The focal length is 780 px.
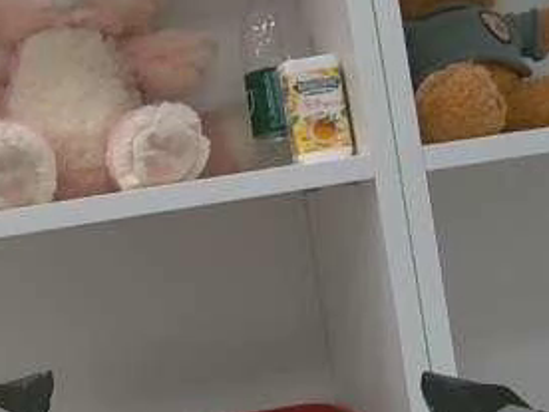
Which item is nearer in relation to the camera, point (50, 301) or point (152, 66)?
point (152, 66)

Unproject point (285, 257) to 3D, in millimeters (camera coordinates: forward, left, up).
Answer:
(797, -9, -53)

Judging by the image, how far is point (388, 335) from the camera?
1.946 ft

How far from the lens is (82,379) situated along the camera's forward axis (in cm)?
75.7

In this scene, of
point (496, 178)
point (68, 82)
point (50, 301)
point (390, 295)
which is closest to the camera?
point (390, 295)

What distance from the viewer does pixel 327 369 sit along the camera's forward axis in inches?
31.59

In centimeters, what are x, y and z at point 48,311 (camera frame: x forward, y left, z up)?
(75.2, 22.3, -10.4)

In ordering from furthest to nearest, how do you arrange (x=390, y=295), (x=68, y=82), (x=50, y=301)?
(x=50, y=301) > (x=68, y=82) > (x=390, y=295)

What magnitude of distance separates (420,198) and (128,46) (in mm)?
284

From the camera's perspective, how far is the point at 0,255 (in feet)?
2.445

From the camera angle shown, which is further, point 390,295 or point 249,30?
point 249,30

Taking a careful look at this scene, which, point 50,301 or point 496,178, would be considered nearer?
point 50,301

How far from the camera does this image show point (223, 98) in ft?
2.521

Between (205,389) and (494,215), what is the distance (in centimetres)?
34.7

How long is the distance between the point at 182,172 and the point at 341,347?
0.273 meters

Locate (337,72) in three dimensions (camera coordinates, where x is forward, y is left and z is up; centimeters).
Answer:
(59.3, -4.6, 10.0)

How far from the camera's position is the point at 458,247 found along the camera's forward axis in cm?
82.8

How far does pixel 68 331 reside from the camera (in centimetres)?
75.5

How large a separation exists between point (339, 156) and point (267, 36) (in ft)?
0.438

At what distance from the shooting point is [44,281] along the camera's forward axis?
0.752 metres

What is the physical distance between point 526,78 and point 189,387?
430 millimetres

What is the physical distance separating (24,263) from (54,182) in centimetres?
21.9

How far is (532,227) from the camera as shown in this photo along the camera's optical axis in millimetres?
841
